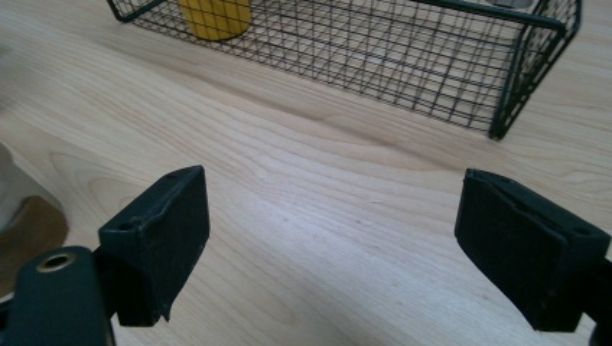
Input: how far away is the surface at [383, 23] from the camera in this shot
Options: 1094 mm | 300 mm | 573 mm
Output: 300 mm
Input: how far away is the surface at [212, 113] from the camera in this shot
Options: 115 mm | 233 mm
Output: 233 mm
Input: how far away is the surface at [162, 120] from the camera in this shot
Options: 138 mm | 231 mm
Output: 231 mm
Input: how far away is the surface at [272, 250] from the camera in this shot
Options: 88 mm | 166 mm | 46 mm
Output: 166 mm
